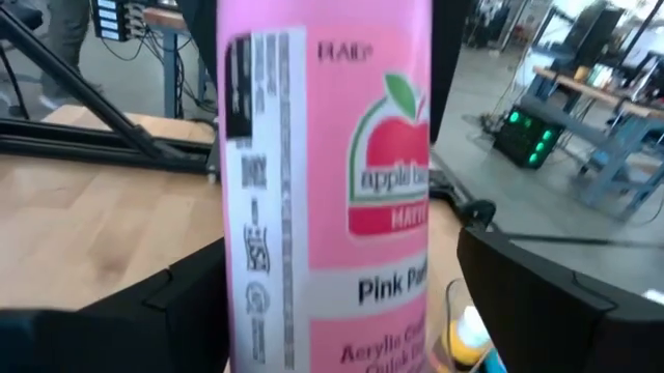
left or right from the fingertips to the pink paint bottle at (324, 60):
left
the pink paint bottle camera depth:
2.3 in
